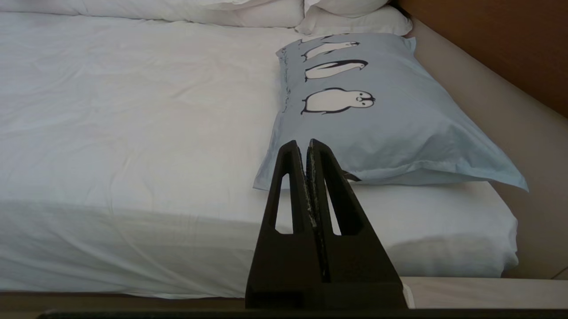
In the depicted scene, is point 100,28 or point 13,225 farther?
point 100,28

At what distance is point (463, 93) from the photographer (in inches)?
30.38

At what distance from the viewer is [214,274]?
1.740 feet

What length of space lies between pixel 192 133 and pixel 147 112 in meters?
0.13

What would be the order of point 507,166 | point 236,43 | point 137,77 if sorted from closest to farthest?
1. point 507,166
2. point 137,77
3. point 236,43

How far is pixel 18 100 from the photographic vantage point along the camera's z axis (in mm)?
631

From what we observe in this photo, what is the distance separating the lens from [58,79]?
0.72 meters

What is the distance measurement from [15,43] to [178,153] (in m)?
0.80

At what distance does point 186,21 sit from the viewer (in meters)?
1.16

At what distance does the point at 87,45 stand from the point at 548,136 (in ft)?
4.08

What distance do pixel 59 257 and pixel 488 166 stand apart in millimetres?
718

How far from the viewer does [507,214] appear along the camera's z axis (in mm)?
517

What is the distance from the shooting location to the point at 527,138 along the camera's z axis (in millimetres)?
581

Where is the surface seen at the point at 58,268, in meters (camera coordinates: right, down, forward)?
(-0.406, 0.194, 0.506)

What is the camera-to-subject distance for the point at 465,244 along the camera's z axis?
488 mm

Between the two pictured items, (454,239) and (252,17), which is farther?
(252,17)

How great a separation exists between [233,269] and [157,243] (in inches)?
5.52

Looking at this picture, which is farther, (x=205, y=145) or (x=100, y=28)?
(x=100, y=28)

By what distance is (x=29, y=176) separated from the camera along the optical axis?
0.47 meters

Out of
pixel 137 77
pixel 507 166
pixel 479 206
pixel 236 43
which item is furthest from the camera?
pixel 236 43

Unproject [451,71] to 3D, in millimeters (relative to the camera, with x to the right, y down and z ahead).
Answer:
(488, -263, 832)

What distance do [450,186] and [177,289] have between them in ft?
1.82

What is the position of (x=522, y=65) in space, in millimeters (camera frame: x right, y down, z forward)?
(483, -194, 571)
